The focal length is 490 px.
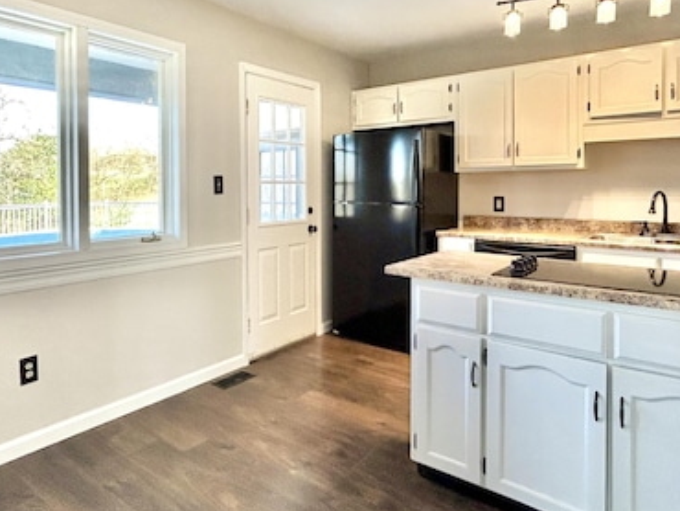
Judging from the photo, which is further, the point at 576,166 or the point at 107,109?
the point at 576,166

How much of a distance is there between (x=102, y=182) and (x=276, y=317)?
66.1 inches

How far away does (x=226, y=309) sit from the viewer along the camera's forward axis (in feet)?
10.6

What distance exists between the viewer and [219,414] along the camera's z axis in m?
2.68

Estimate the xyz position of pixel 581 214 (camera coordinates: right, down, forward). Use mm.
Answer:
(1714, -333, 3822)

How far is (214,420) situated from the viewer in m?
2.62

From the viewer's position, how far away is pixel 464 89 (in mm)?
3734

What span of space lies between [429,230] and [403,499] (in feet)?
6.57

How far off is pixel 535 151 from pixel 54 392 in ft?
10.9

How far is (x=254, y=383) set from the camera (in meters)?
3.11

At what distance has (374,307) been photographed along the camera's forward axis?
3863 mm

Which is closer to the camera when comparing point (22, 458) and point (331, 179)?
point (22, 458)

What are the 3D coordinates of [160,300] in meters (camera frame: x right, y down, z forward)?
(-1.06, 0.25, 2.78)

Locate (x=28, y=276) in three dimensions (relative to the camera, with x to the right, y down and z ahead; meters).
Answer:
(-1.46, 0.10, 2.13)

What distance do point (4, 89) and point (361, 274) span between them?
2.70 metres

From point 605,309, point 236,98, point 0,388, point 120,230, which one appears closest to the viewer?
point 605,309

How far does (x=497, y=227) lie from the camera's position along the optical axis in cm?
409

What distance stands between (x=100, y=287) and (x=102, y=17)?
4.64ft

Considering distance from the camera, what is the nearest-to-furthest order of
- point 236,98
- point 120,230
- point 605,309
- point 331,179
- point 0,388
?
point 605,309 < point 0,388 < point 120,230 < point 236,98 < point 331,179

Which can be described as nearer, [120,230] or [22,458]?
[22,458]

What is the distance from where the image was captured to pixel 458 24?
11.6 ft

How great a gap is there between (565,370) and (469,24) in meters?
2.68

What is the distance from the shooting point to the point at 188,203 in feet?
9.40
